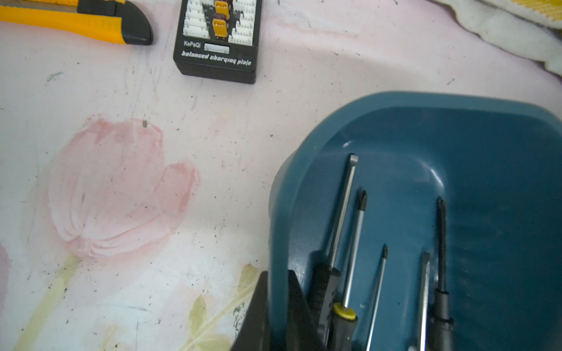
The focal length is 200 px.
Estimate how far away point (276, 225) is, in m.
0.066
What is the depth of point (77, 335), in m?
0.142
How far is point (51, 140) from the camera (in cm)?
15.8
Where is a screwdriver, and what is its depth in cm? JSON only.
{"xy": [344, 318], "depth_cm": 13.8}
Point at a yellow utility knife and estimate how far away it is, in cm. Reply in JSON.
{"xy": [112, 21], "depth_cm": 16.0}
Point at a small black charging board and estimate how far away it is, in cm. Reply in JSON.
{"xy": [215, 50], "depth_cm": 16.2}
